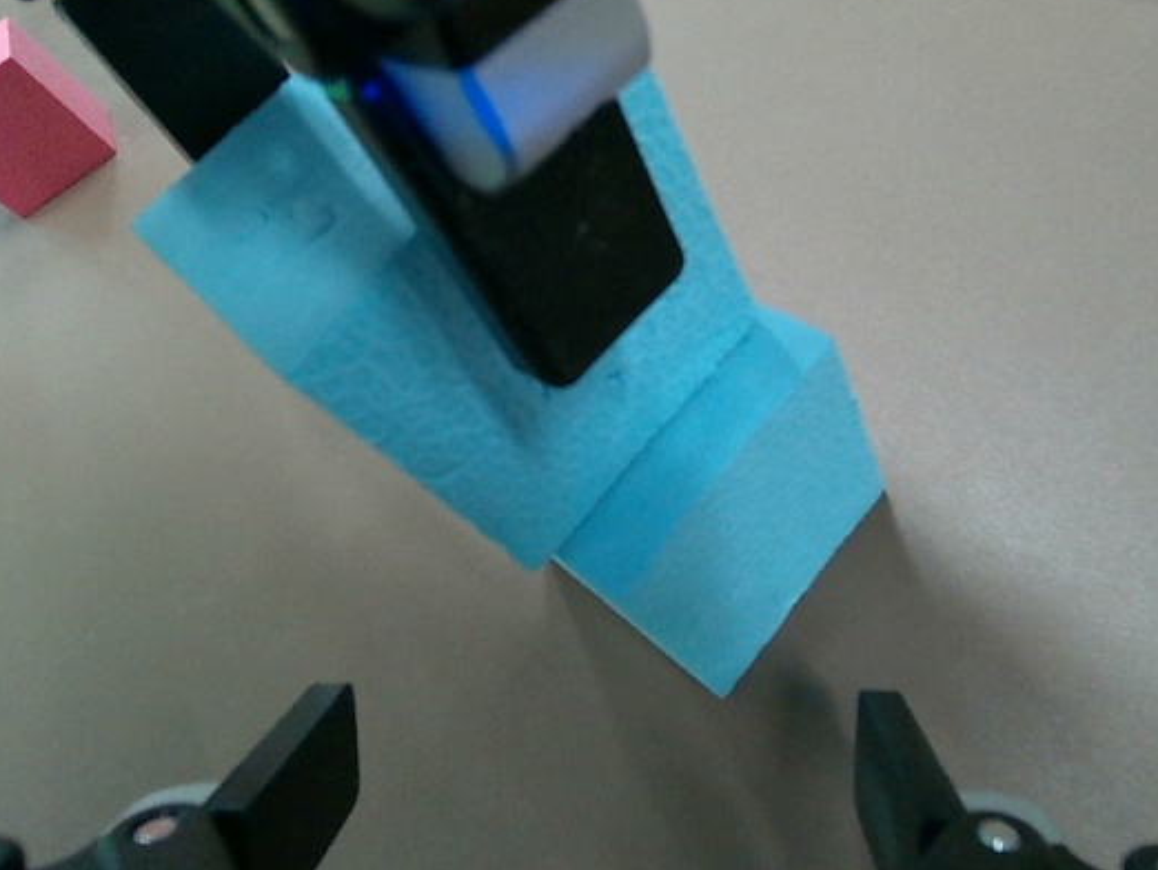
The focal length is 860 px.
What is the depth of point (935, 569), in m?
0.182
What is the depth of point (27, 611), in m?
0.275
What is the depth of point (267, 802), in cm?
11.6
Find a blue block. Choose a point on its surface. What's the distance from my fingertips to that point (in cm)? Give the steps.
Where the fingertips would meet: pixel (614, 708), depth: about 16.4 cm
Blue block: pixel (726, 516), depth: about 15.1 cm
Forward = object depth - fingertip depth = 15.1 - 16.4 = -1.3 cm
Right of the fingertips: about 2.1 cm
Down from the fingertips: about -3.9 cm
Total distance = sqrt(forward^2 + right^2 + down^2) = sqrt((-1.3)^2 + 2.1^2 + (-3.9)^2) = 4.6 cm
